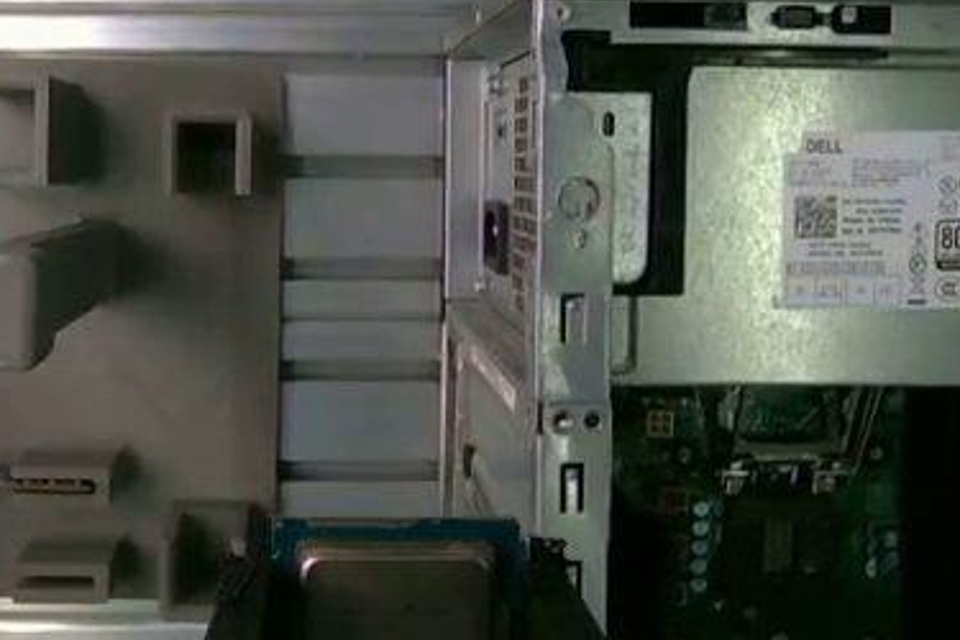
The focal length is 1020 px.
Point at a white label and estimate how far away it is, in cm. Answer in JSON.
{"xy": [897, 216], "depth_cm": 23.9}
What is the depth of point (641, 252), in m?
0.228
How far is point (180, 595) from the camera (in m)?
0.361
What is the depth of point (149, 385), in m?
0.390
